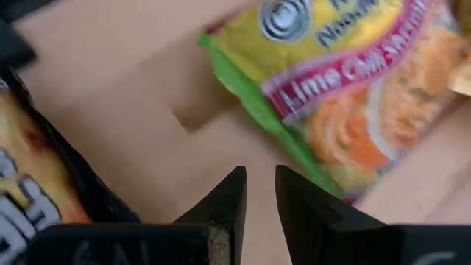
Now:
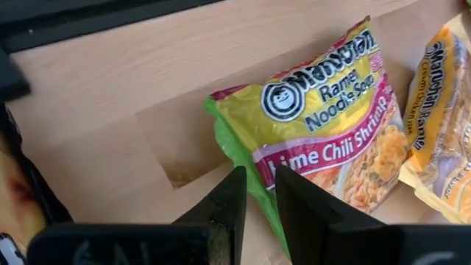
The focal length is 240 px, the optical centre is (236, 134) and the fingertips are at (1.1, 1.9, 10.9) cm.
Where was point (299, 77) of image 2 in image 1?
out of view
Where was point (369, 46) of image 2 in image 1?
out of view
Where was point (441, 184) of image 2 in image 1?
out of view
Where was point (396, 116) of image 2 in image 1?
[442, 14]
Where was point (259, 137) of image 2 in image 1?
[264, 66]
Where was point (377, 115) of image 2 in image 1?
[413, 16]
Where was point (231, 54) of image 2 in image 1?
out of view
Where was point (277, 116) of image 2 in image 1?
[281, 38]
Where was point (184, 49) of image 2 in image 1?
out of view
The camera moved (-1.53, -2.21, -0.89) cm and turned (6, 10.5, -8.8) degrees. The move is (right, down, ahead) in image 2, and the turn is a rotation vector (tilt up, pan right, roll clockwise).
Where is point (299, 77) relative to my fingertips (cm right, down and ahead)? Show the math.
In image 1: out of view, so can't triangulate
Estimated depth ≈ 13.4 cm
Right of the camera = (x − centre x) × depth ÷ focal length = (299 − 236) × 13.4 ÷ 240 = 3.5 cm
Down from the camera = (y − centre y) × depth ÷ focal length = (77 − 134) × 13.4 ÷ 240 = -3.2 cm
Offset = (right, down, depth) − fingertips = (3.5, -3.2, 13.4) − (1.1, 1.9, 10.9) = (2.4, -5.1, 2.5) cm
Would closing now pinch that exact spot? no
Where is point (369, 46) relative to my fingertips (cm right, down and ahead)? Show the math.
In image 1: out of view, so can't triangulate
Estimated depth ≈ 15.6 cm
Right of the camera ≈ 8.8 cm
Down from the camera ≈ -5.9 cm
Offset = (right, down, depth) − fingertips = (8.8, -5.9, 15.6) − (1.1, 1.9, 10.9) = (7.7, -7.8, 4.7) cm
Would closing now pinch that exact spot? no
